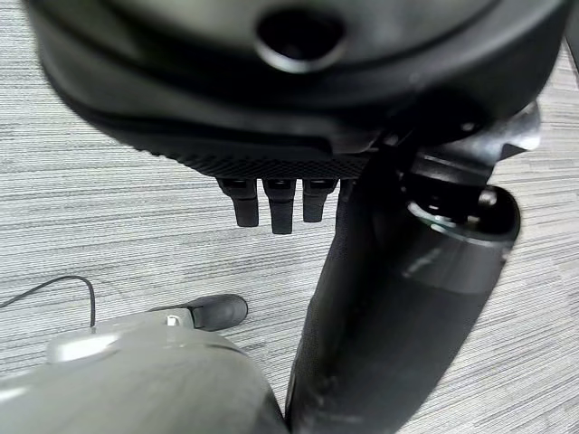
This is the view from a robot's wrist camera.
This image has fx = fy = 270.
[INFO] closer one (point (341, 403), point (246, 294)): point (341, 403)
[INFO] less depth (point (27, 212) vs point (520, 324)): point (27, 212)
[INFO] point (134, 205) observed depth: 55.0 cm
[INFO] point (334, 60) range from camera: 5.4 cm
